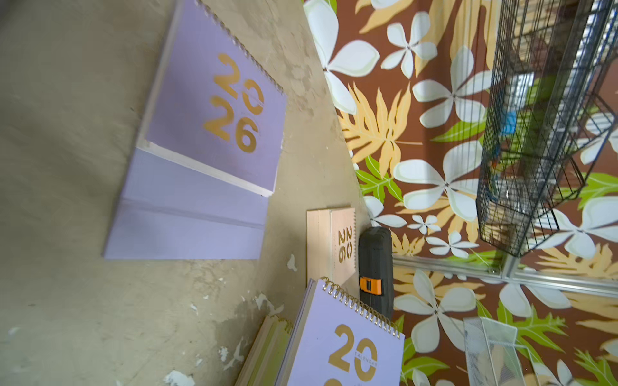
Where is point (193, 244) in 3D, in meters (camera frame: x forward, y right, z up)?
(0.197, -0.104, -0.044)

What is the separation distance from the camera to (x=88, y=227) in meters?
0.139

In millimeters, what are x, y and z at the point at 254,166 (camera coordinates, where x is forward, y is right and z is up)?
(252, -62, 29)

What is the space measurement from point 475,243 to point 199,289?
2.601 ft

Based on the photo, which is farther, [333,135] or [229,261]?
[333,135]

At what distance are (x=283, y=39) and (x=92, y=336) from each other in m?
0.369

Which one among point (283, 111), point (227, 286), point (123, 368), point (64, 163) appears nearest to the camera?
point (64, 163)

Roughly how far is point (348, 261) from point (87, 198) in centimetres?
45.3

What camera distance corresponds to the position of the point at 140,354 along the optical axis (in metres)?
0.162

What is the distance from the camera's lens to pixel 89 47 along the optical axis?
0.141m

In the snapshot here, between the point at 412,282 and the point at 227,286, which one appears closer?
the point at 227,286

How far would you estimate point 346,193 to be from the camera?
53.9 centimetres

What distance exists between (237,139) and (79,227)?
138mm

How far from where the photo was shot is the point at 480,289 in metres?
0.720

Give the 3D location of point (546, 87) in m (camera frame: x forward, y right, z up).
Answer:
(0.353, 0.391, 0.163)

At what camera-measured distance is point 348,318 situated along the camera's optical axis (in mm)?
234

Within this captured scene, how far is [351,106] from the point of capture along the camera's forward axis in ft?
1.695

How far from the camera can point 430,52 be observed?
394 millimetres

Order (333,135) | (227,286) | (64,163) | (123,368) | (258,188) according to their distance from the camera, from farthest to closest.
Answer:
(333,135) → (258,188) → (227,286) → (123,368) → (64,163)

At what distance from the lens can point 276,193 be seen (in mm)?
303

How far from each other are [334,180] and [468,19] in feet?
1.097

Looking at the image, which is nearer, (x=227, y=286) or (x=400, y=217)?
(x=227, y=286)

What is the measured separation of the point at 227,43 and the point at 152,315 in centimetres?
24.3
